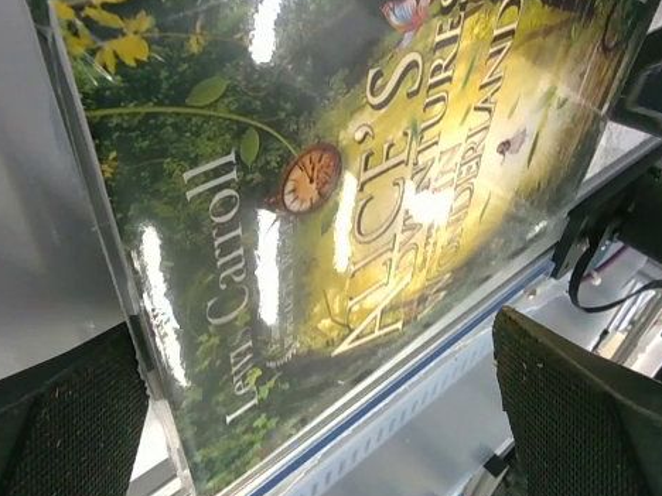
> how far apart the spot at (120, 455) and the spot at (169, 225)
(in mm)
roughly 56 mm
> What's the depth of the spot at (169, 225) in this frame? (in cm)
roughly 9.7 cm
